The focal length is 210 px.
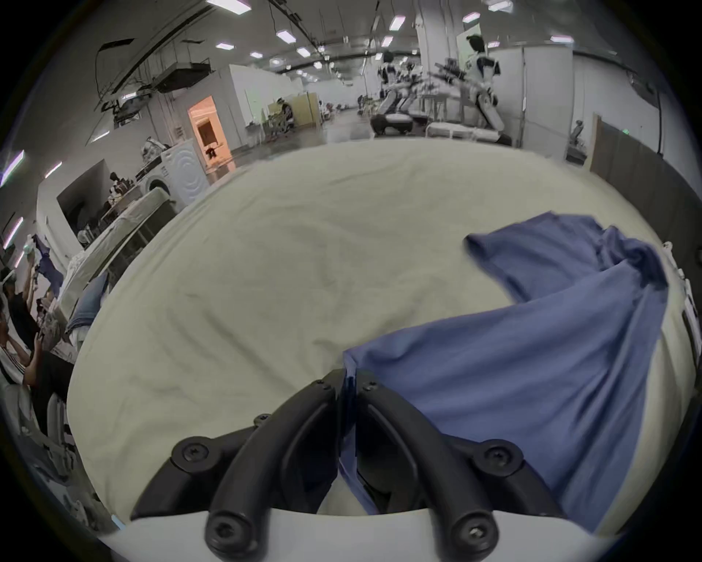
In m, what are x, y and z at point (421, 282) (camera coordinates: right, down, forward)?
(0.063, 0.001, 0.182)

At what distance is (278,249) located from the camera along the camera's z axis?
0.817 feet

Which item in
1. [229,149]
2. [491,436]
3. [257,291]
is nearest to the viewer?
[491,436]

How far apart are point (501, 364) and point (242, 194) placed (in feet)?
1.91

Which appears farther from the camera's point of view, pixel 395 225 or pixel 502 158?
pixel 502 158

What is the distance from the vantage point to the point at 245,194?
1.446 ft

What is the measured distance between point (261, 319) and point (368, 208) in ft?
0.68

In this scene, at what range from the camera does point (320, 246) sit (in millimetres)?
240

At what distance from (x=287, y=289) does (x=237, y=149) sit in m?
7.61

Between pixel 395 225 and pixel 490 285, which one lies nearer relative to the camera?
pixel 490 285

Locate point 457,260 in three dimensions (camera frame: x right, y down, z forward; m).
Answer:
(0.108, -0.022, 0.193)

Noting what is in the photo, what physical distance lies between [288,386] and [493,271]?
21.0 cm

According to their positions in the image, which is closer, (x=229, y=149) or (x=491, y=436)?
(x=491, y=436)

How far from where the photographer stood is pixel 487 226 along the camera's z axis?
8.91 inches

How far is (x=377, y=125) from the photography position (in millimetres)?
2826

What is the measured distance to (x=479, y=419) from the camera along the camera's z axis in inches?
3.56

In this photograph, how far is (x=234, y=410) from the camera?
0.12 m

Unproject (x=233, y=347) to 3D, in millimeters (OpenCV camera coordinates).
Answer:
(-106, 58, 162)

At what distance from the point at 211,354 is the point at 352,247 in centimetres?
18.3

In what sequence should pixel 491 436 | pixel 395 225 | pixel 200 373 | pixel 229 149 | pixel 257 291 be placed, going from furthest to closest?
pixel 229 149 → pixel 395 225 → pixel 257 291 → pixel 200 373 → pixel 491 436

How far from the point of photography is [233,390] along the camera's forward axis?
134 mm

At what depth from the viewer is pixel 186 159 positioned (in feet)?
5.06

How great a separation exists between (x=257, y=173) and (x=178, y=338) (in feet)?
1.95
